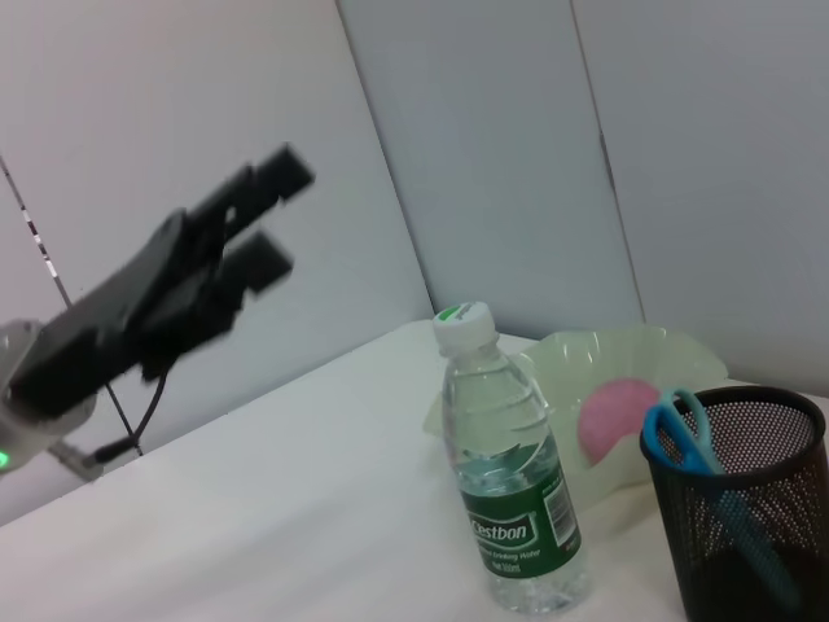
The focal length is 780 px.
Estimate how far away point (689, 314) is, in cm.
65.4
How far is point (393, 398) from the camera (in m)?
0.807
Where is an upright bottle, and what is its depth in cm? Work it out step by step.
Pixel: (508, 473)
Edges: (453, 472), (556, 445)
Span in the image = √((556 - 453)² + (472 - 445)²) = 106 px
Physical span ≈ 5.8 cm
Distance = focal length · physical span / span in the image = 780 · 5.8 / 106 = 42.7 cm
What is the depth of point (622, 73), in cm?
60.5
